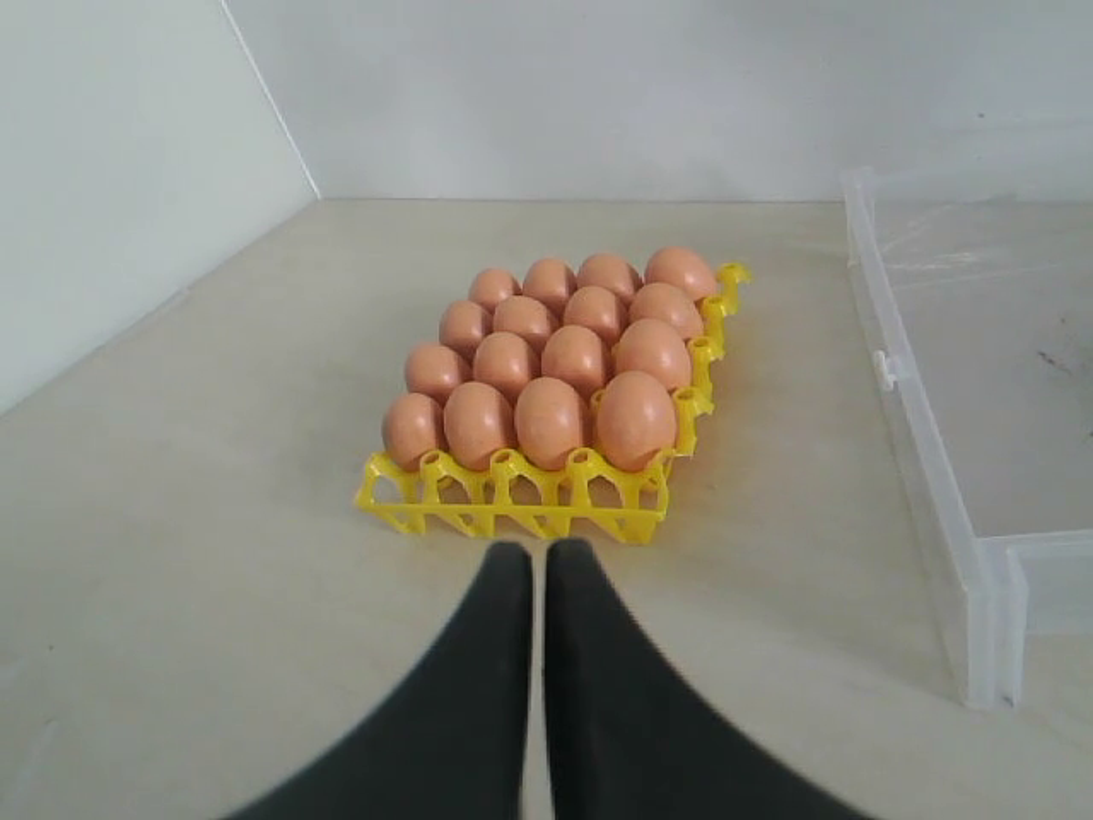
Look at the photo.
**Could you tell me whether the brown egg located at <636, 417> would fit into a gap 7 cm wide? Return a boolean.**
true

